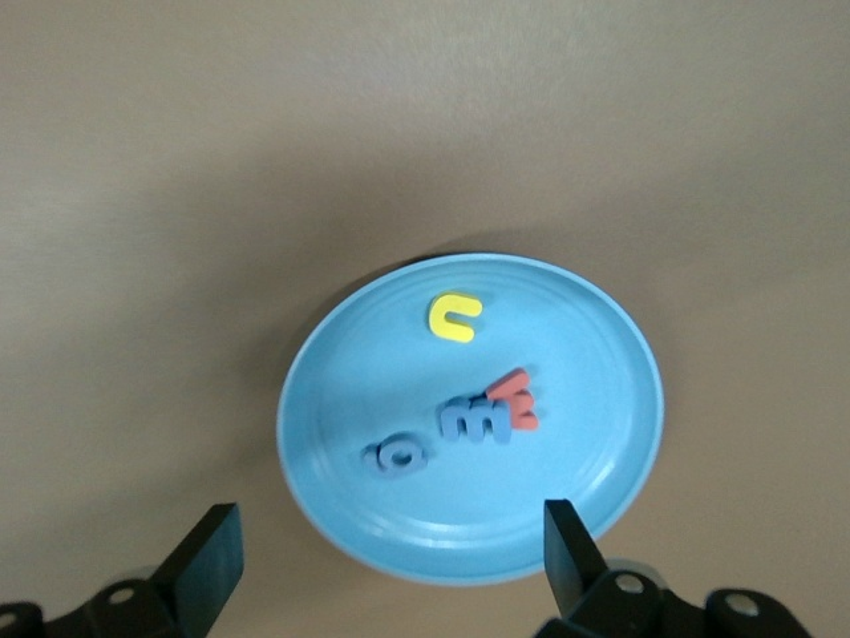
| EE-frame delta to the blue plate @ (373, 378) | 17 mm to the left / 17 mm up / 112 mm forward |
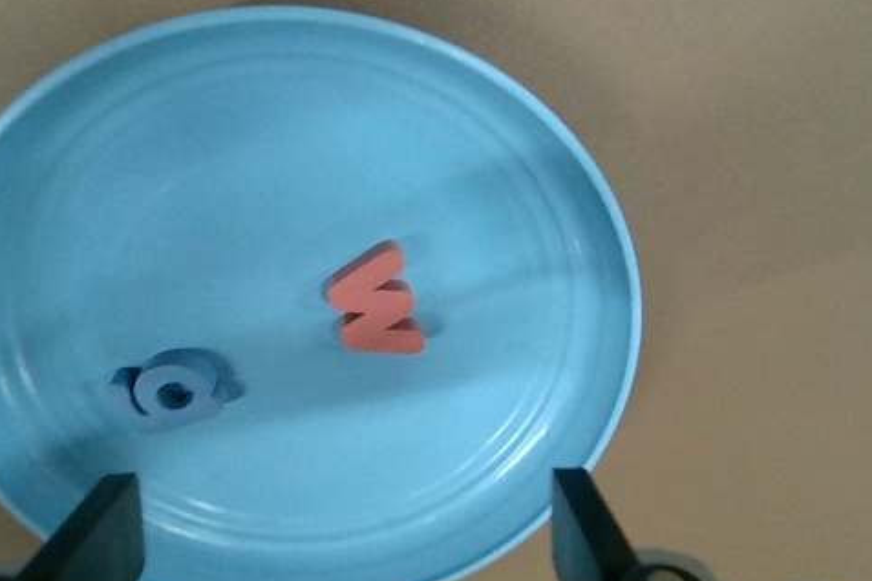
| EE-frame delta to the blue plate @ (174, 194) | 50 mm to the left / 64 mm up / 42 mm forward |
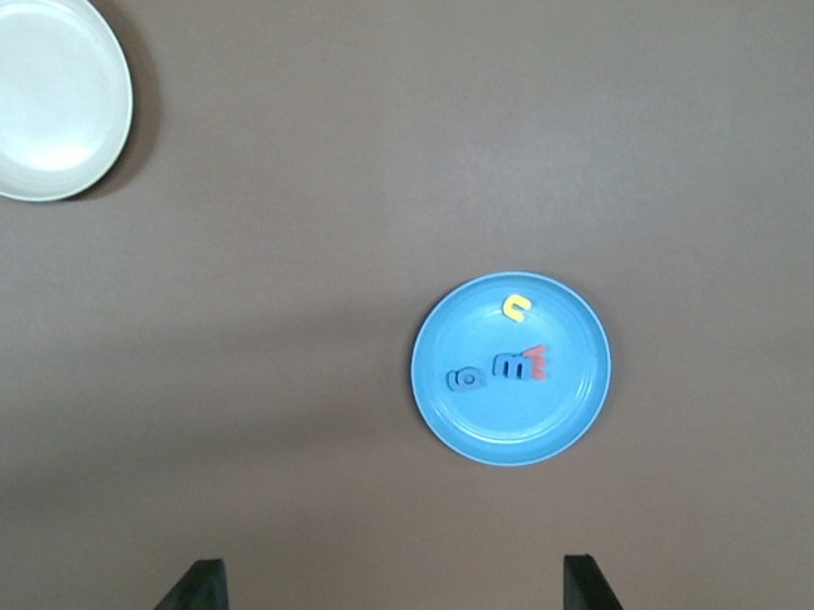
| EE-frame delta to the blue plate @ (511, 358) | 94 mm to the right / 9 mm up / 423 mm forward |
